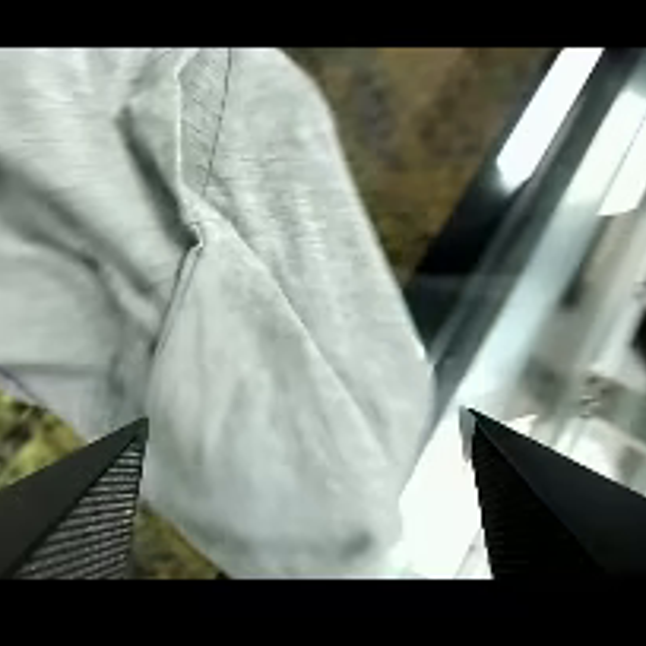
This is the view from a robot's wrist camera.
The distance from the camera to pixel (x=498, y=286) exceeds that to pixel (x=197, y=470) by one hundred sixty-one millimetres.
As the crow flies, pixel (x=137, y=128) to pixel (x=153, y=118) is nine millimetres.
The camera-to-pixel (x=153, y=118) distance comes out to three hundred fifty-three millimetres.
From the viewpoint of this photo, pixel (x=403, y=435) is four hundred sixty-seven millimetres away.
